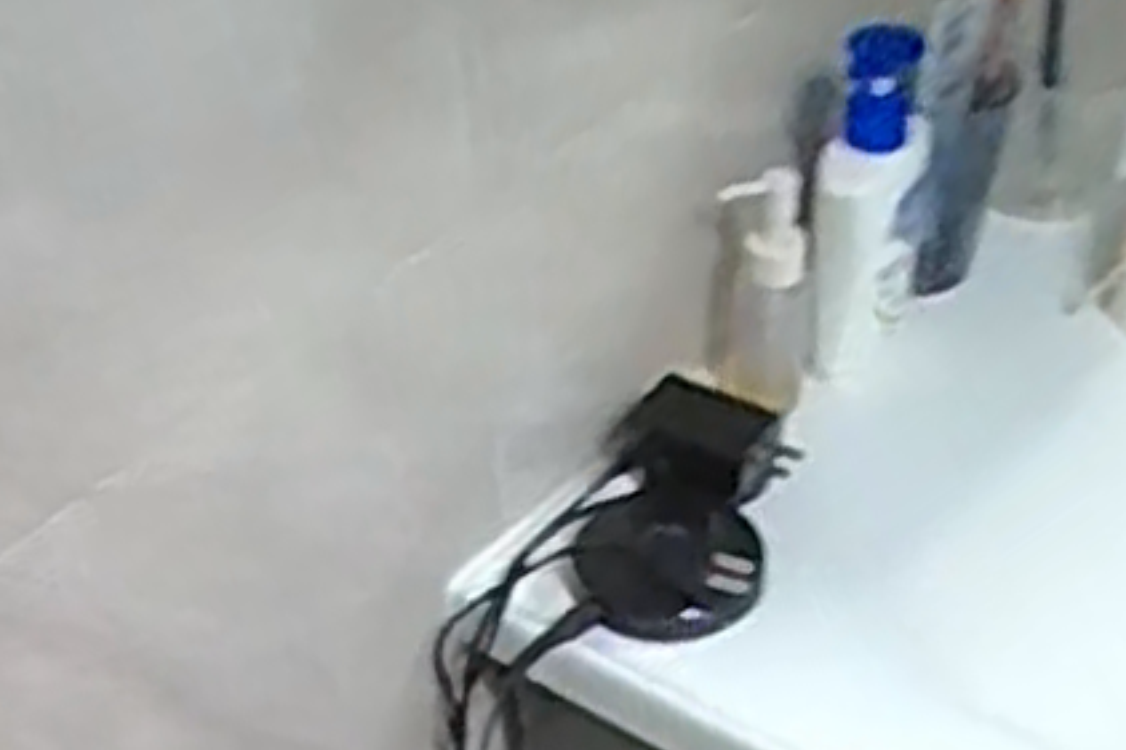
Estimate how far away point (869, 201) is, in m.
0.831
